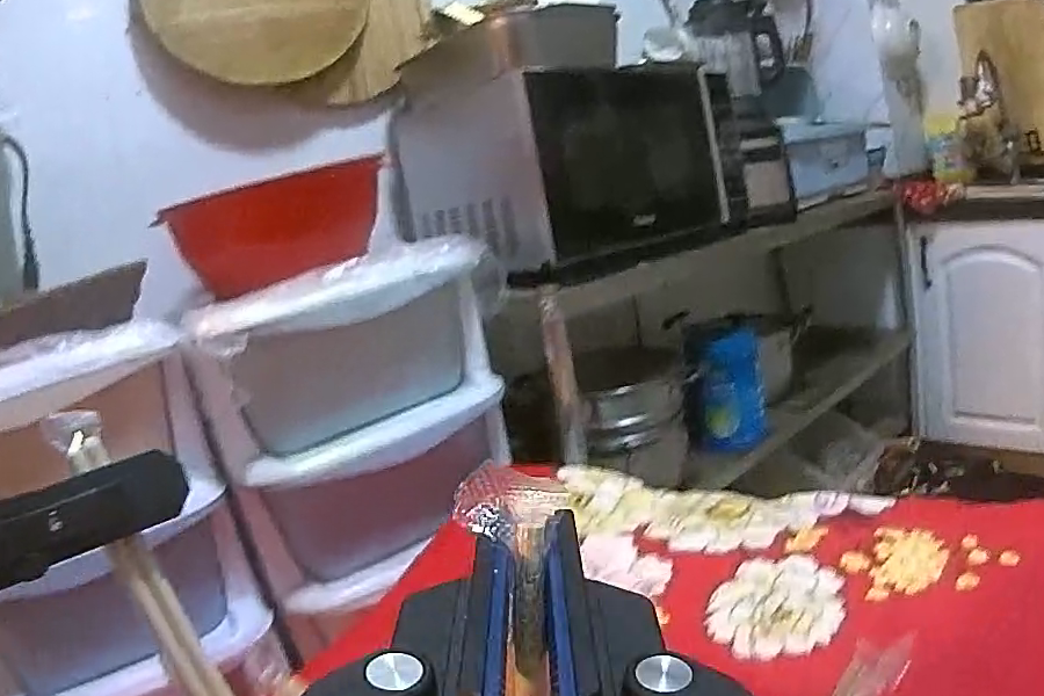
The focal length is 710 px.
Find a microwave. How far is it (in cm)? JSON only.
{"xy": [579, 173], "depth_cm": 92.0}
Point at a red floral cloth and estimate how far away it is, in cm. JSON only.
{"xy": [1030, 613], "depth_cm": 38.8}
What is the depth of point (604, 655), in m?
0.08
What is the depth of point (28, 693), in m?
0.57
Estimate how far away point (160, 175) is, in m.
0.91
